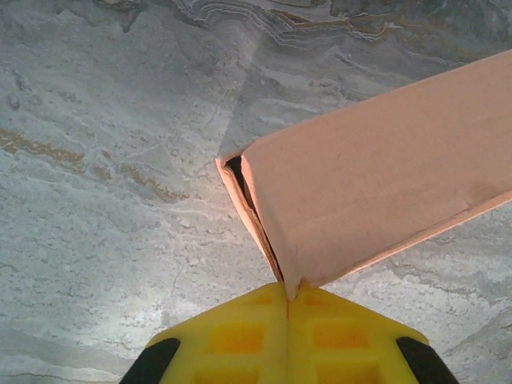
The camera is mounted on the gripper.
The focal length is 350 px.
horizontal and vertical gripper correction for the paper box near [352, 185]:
1.8 centimeters to the right / 2.6 centimeters up
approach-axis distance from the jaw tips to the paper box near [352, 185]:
1.8 centimeters
